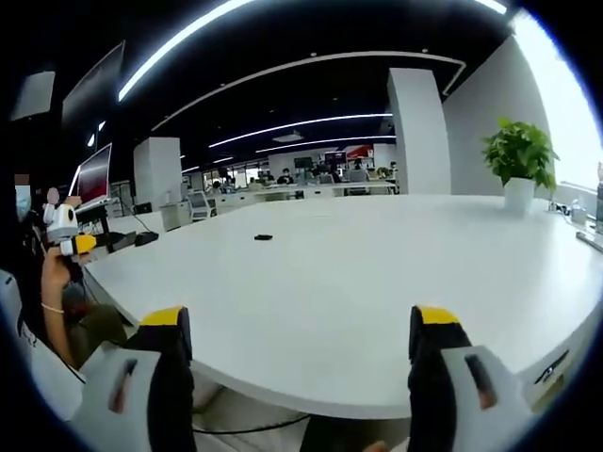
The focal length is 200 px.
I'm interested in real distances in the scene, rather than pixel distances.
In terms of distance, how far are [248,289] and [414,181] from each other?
2884 mm

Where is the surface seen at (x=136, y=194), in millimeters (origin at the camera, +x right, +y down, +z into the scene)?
(-4545, -826, 4032)

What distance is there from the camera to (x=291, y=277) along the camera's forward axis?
0.858ft

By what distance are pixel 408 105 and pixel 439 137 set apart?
633mm

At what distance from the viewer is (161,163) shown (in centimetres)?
389.2

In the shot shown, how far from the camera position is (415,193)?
251.2 centimetres

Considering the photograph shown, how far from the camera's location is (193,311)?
0.619 ft

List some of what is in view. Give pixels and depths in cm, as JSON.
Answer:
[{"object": "white pillar", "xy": [417, 132], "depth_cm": 225.3}, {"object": "small dark buckle", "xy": [263, 238], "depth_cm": 45.1}]

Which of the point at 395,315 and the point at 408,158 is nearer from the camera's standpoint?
the point at 395,315

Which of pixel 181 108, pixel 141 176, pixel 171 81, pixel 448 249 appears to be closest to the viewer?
pixel 448 249

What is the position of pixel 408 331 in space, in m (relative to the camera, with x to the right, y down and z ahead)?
(0.091, 0.091, 0.133)

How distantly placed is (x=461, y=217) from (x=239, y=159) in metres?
5.169

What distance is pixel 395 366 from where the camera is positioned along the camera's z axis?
102 mm

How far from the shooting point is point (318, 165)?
4784 millimetres

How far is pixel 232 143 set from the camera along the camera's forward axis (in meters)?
4.763

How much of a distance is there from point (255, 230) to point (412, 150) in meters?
2.702

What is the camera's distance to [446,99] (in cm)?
242.7

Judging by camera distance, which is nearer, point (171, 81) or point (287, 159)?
point (171, 81)
